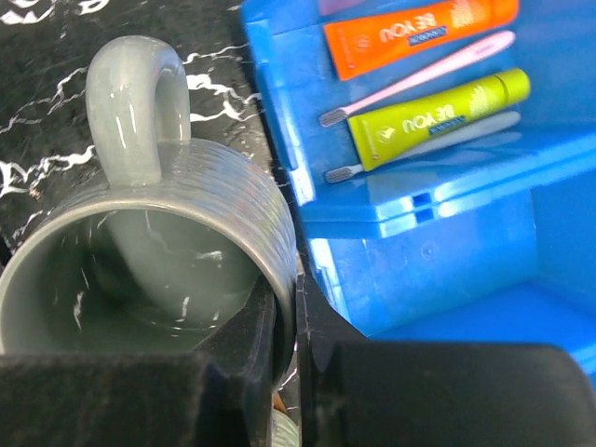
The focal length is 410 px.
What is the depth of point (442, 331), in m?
0.366
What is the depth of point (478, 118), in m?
0.345
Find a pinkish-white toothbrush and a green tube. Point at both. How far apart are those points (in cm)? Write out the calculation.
Pinkish-white toothbrush: at (496, 42), depth ≈ 33.4 cm
Green tube: at (398, 126), depth ≈ 32.9 cm
Difference in the image plane ≈ 11.1 cm
Depth difference = 33.4 - 32.9 = 0.5 cm
Total distance = sqrt(difference in the image plane^2 + depth difference^2) = sqrt(11.1^2 + 0.5^2) = 11.1 cm
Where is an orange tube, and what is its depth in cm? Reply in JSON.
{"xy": [370, 41], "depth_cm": 31.1}
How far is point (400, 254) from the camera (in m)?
0.373
